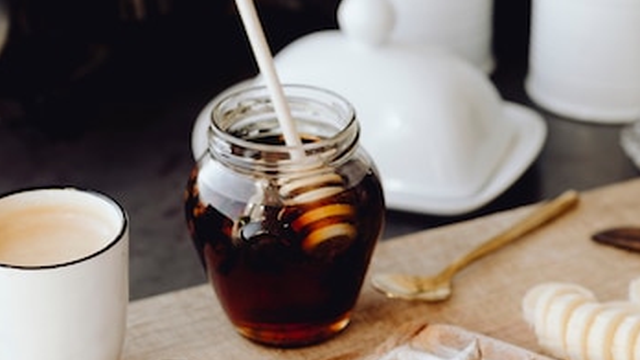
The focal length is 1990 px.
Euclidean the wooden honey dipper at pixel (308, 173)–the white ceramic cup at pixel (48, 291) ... 112 millimetres
